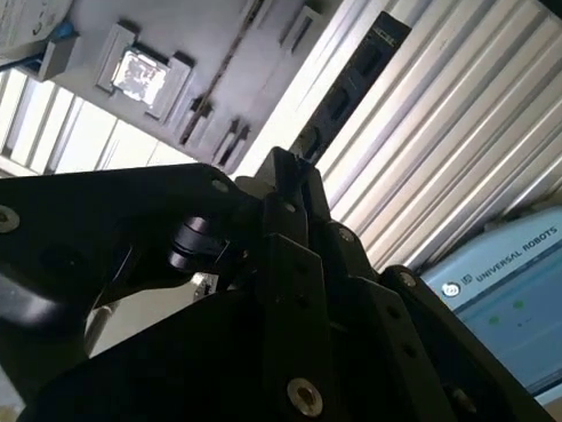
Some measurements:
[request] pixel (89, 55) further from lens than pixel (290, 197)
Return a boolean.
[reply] true
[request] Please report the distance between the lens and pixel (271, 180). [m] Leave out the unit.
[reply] 0.137
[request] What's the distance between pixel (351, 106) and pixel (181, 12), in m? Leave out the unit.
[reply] 0.239
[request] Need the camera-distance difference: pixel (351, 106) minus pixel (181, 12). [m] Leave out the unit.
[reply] -0.186
